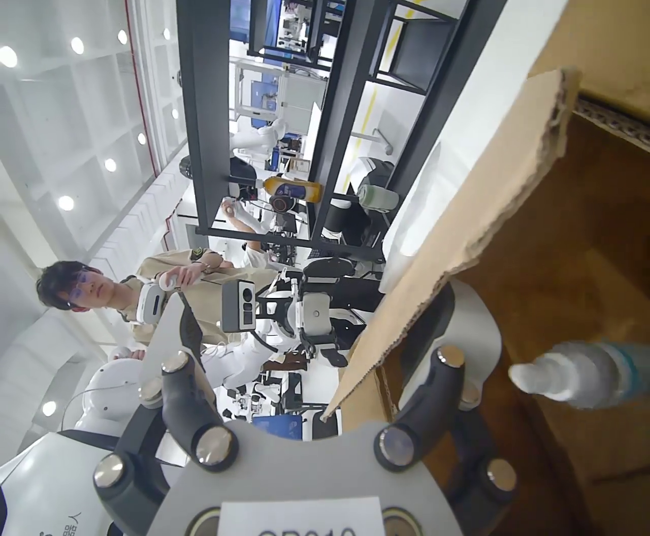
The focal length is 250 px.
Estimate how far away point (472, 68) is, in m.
0.619
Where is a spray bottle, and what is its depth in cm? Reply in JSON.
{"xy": [574, 381], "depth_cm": 11.7}
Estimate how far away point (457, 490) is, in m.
0.067
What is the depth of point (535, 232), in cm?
17.6
